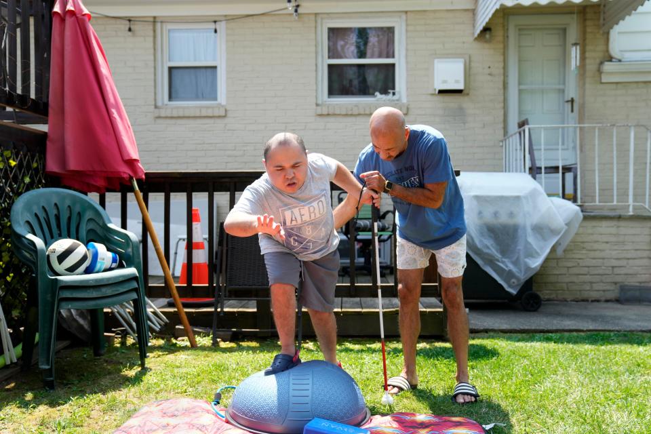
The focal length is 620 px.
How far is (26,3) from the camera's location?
4586 millimetres

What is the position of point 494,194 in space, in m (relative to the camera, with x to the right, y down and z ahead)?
(1.85, -0.25, 6.78)

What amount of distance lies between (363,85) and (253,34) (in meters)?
1.71

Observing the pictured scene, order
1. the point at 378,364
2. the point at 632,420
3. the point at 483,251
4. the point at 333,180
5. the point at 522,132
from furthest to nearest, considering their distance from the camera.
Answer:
the point at 522,132 > the point at 483,251 > the point at 378,364 > the point at 333,180 > the point at 632,420

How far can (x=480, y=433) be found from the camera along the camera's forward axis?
2762 millimetres

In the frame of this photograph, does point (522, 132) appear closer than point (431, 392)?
No

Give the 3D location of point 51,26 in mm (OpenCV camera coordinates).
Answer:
(-2212, -1543, 4992)

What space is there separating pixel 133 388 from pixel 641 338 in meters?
4.21

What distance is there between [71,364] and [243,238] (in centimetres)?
165

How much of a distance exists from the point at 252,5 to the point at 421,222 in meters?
6.11

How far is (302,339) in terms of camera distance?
17.1 ft

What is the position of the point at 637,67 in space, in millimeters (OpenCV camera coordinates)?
(4250, -2039, 8422)

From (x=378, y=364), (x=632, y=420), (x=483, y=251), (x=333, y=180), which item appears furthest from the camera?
(x=483, y=251)

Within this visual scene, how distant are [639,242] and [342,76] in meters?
4.52

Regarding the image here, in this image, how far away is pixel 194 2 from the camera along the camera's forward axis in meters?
8.69

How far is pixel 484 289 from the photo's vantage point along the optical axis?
6.82 metres

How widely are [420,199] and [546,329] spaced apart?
2975mm

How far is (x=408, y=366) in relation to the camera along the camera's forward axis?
148 inches

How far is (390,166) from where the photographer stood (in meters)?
3.62

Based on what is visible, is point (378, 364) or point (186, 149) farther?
point (186, 149)

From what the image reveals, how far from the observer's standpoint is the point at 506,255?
6.72 metres

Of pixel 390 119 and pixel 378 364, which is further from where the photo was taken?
pixel 378 364

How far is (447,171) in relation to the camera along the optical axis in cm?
346
